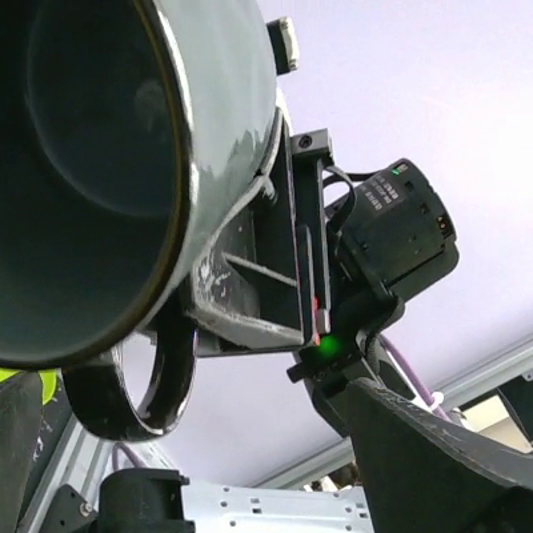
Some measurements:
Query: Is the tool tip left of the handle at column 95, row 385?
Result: no
